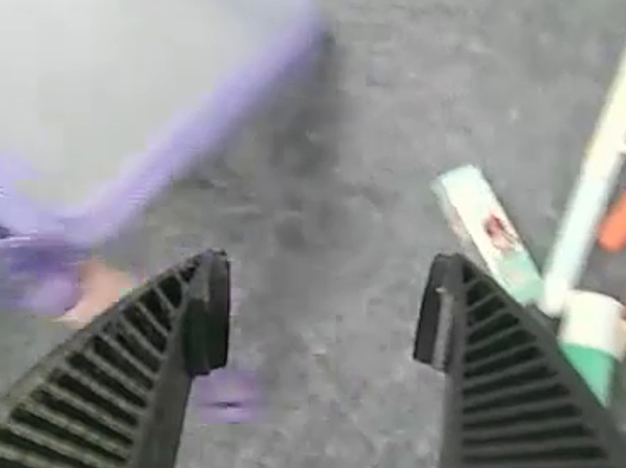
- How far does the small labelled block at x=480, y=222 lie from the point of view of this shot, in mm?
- I'd estimate 317 millimetres.
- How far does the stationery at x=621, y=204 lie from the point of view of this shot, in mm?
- I'd estimate 328 millimetres.
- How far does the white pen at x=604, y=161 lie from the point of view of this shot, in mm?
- I'd estimate 331 millimetres.
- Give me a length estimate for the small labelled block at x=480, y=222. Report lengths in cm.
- Approximately 6.3 centimetres.
